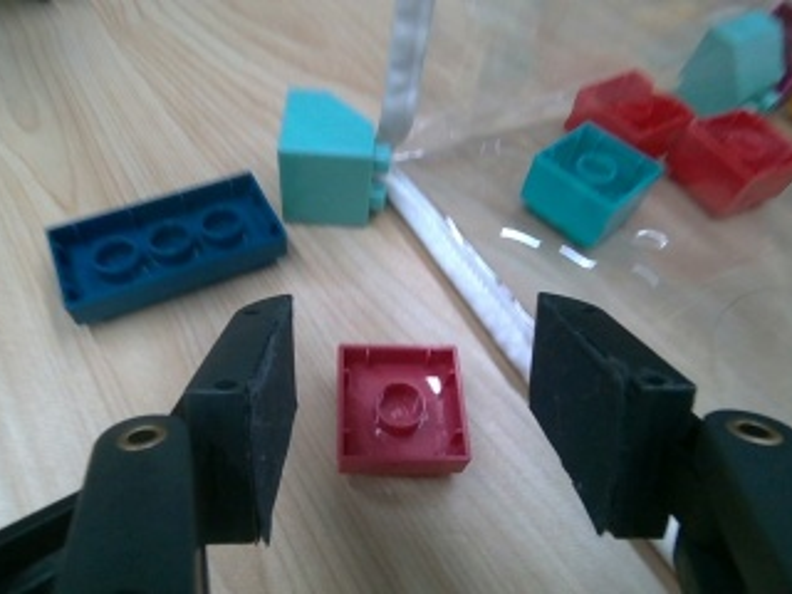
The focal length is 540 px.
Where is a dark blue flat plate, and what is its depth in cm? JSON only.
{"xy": [167, 243], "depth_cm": 16.6}
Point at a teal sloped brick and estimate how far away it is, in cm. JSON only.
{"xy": [327, 159], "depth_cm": 16.2}
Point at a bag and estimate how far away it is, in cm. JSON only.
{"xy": [714, 283], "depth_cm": 18.2}
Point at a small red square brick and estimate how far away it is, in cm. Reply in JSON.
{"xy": [404, 409], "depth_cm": 14.1}
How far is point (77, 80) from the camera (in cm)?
22.3
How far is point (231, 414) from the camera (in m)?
0.07
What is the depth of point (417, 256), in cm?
18.0
